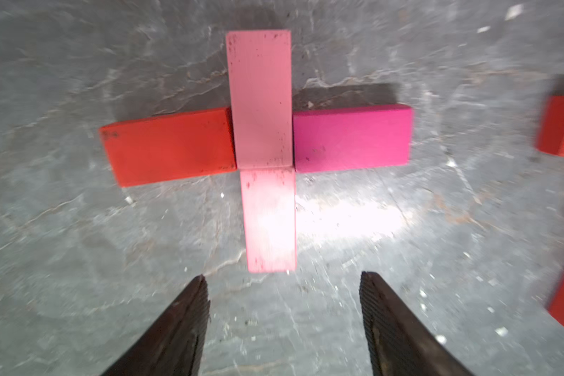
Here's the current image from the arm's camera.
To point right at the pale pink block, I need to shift 9 mm left and 1 mm up.
